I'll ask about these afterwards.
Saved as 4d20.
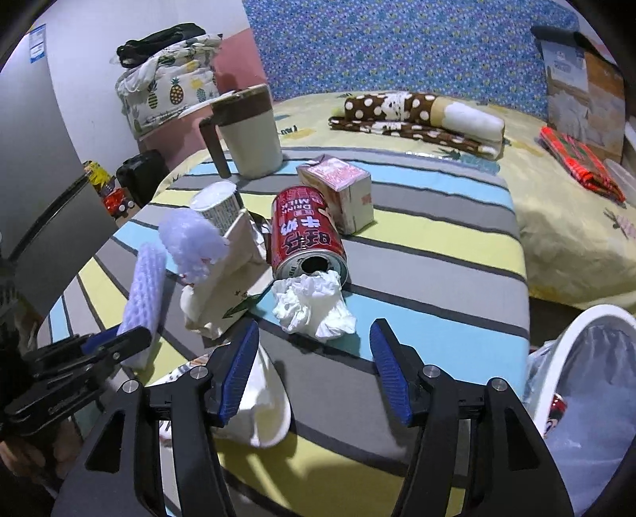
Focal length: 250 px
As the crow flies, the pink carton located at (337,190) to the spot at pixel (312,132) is 606 millimetres.
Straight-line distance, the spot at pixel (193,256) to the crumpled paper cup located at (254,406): 84 millimetres.
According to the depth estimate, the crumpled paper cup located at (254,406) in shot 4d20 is 105 millimetres from the camera.
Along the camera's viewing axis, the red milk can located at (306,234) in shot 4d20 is 155 millimetres out.
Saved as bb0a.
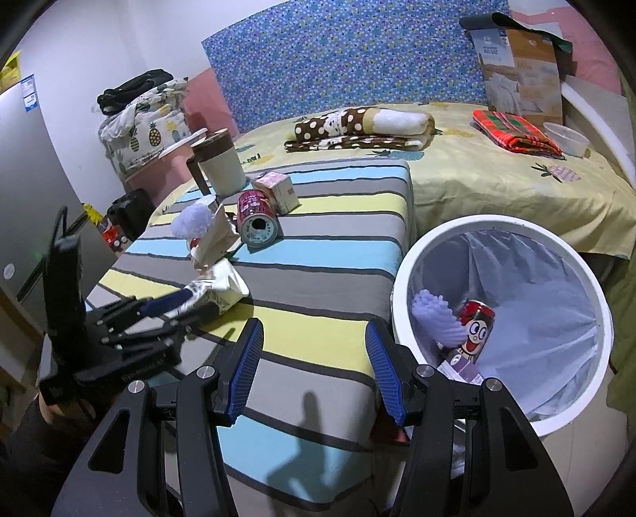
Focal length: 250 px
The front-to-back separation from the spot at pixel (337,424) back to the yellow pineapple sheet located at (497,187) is 275 millimetres.
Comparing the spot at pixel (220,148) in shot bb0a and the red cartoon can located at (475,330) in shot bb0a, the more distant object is the spot at pixel (220,148) in shot bb0a.
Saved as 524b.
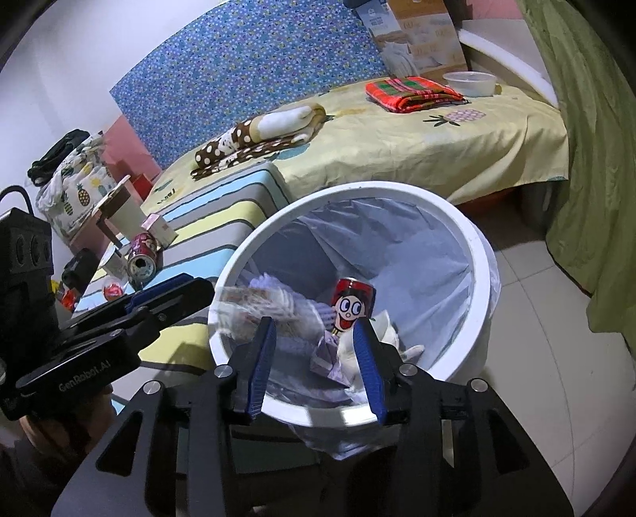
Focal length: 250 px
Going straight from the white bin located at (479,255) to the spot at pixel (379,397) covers 134 millimetres.
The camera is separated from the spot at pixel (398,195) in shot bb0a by 320 millimetres.
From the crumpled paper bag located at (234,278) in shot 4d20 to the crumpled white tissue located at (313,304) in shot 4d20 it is 76 millimetres.
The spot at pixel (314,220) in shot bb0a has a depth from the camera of 325 millimetres.
